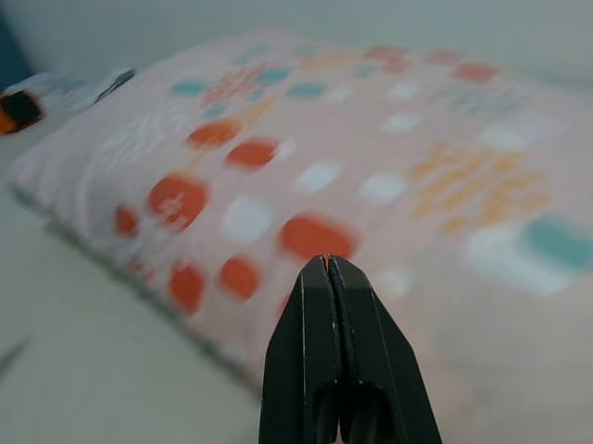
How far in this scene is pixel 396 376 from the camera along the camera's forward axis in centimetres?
6.8

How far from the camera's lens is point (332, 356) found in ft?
0.229

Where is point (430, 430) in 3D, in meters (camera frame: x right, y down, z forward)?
(0.022, 0.035, 0.062)

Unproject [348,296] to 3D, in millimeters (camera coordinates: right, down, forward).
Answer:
(12, 18, 84)

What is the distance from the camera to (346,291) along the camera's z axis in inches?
3.36

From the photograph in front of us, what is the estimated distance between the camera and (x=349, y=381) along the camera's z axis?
6.7 cm

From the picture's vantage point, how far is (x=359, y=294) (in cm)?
8.5

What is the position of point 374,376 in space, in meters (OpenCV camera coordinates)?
(0.014, 0.028, 0.066)

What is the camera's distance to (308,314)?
8.0 centimetres

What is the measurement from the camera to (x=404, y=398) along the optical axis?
6.5cm

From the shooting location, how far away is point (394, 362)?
0.231 feet

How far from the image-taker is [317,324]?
0.077m

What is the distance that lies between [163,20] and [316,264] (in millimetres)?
870
